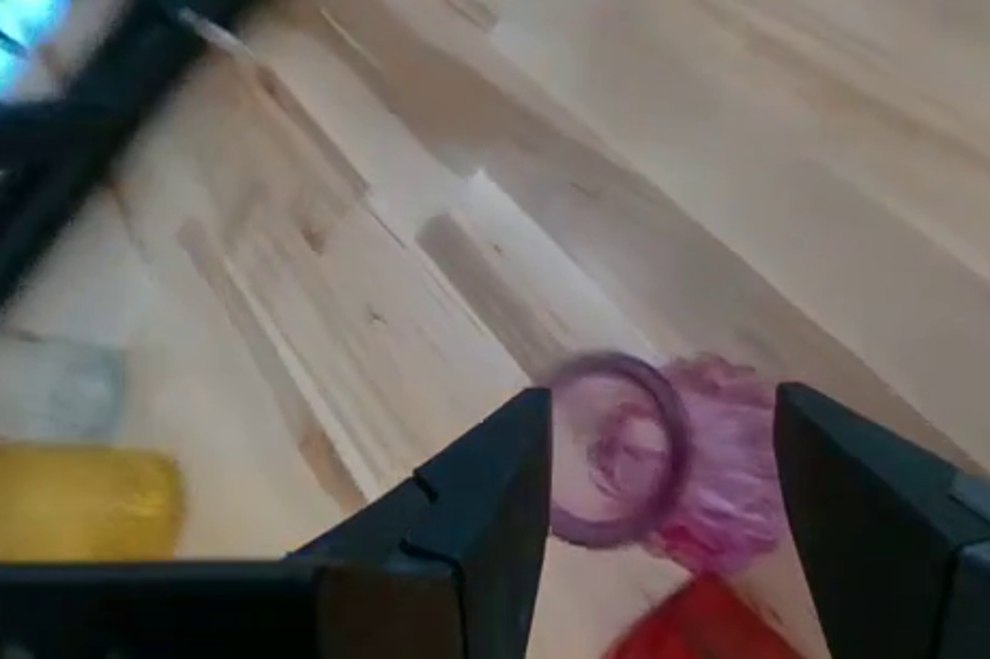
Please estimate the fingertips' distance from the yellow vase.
302mm
